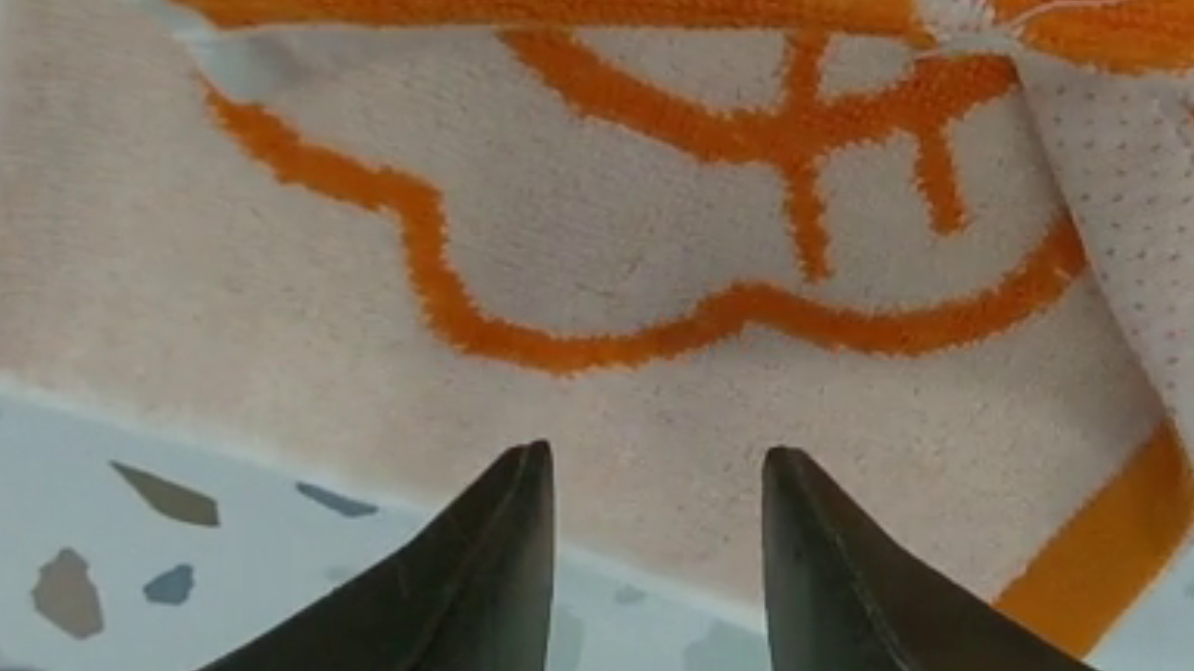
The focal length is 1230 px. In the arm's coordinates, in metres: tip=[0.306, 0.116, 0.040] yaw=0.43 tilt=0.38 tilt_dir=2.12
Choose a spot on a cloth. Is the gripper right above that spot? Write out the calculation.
Cloth: pixel (859, 141)
Spot straight below the gripper: (666, 354)
Error right in the picture ~ 0.025 m
Error up in the picture ~ 0.034 m
Picture right, in the arm's axes = (cos(yaw), sin(yaw)) = (cos(0.43), sin(0.43)) = (0.909, 0.417)
Picture up, in the arm's axes = (-sin(yaw), cos(yaw)) = (-0.417, 0.909)
Move = error right * picture right + error up * picture up = 0.025 * (0.909, 0.417) + 0.034 * (-0.417, 0.909) = (0.009, 0.041) m
Target = tip + move = (0.306, 0.116) + (0.009, 0.041) = (0.315, 0.157) m
Distance to move = sqrt(0.009**2 + 0.041**2) = 0.042 m
Lined up (within 0.02 m)? 0.042 >= 0.02, so no
